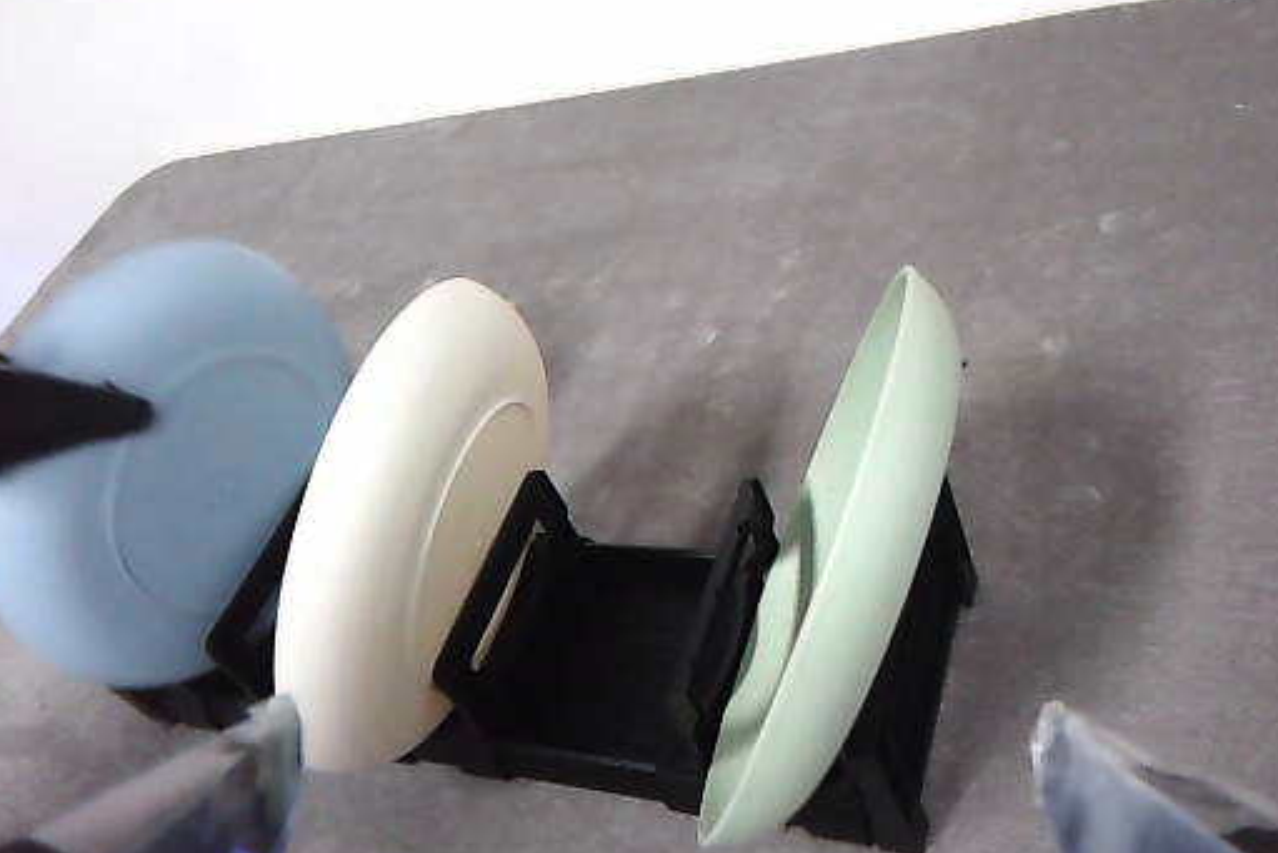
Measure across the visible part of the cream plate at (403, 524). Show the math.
Physical span: about 17.6 cm
Opposite edges: (314, 769), (493, 294)
Apparent span = sqrt((493 - 314)^2 + (769 - 294)^2) = 508 px
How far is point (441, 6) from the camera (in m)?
0.818
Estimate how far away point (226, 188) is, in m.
0.952
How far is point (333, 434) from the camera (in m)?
0.343
